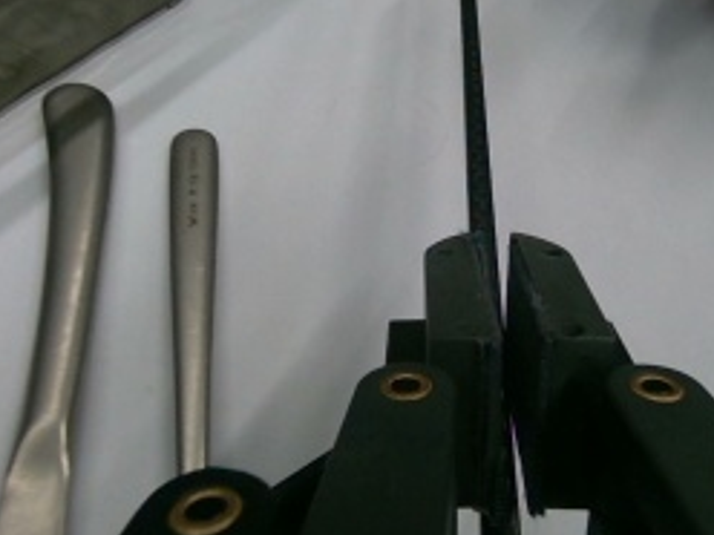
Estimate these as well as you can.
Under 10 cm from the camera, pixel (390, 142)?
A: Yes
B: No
B

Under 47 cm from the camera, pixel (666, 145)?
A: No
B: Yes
B

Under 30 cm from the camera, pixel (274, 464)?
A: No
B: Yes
B

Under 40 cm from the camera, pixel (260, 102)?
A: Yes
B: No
A

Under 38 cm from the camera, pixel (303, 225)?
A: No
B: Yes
B

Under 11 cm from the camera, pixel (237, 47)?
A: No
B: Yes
A

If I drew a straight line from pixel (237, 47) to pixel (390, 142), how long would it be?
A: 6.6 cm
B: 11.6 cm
A

